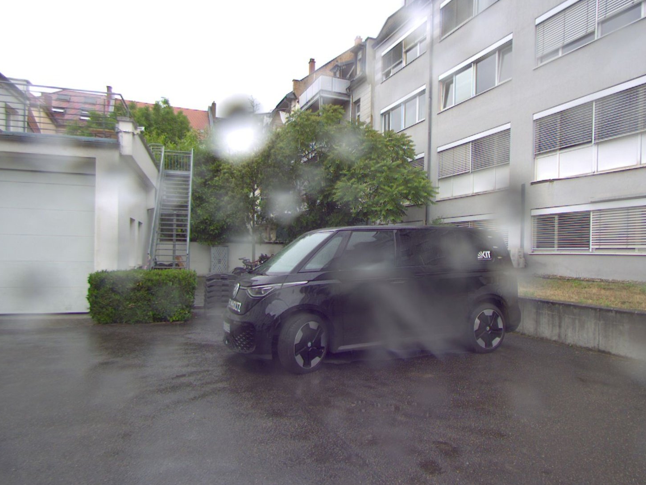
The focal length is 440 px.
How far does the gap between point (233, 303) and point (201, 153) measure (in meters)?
18.1

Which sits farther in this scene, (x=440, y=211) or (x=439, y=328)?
(x=440, y=211)

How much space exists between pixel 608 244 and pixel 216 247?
16.2 meters

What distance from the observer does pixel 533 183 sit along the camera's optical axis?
1451 centimetres

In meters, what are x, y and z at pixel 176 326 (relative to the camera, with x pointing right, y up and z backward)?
(-3.06, -1.68, -9.16)

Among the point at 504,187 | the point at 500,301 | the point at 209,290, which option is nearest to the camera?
the point at 500,301

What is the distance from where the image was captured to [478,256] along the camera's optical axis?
22.6ft

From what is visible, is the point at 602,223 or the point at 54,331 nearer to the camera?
the point at 54,331

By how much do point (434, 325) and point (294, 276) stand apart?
2.22 meters

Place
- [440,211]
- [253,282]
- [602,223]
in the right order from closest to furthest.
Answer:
[253,282], [602,223], [440,211]

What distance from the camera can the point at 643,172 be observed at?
11.3 meters

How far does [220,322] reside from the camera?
6.22m

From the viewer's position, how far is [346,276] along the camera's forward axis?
597cm

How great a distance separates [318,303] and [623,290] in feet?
22.3

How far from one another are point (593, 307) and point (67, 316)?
10676 mm

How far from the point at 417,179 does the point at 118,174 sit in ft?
35.4

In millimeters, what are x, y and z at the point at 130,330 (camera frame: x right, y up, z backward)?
(-3812, -1674, -8682)

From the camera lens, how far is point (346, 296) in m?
5.80

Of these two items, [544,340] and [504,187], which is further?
[504,187]

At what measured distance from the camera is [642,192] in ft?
37.2

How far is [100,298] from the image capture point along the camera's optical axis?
8.66 m

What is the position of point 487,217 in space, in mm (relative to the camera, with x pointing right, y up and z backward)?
(6382, 933, -17023)

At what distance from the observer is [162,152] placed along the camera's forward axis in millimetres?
21671
